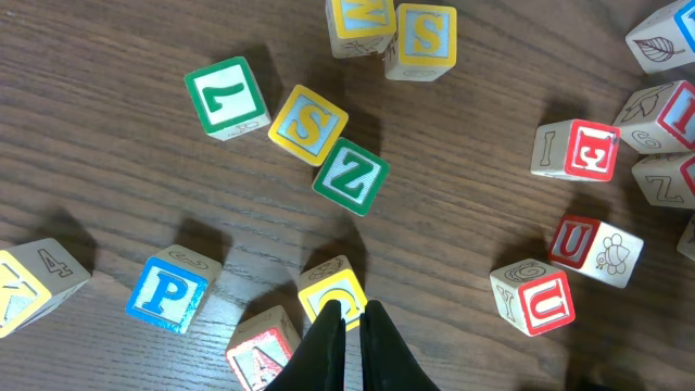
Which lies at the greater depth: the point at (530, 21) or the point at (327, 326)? point at (530, 21)
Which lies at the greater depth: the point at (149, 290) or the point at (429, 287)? point at (429, 287)
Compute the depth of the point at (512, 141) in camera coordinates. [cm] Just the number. 21.5
